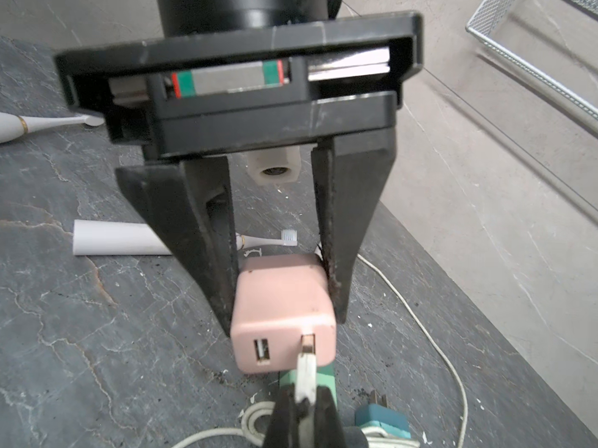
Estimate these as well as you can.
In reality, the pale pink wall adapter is 0.04 metres wide.
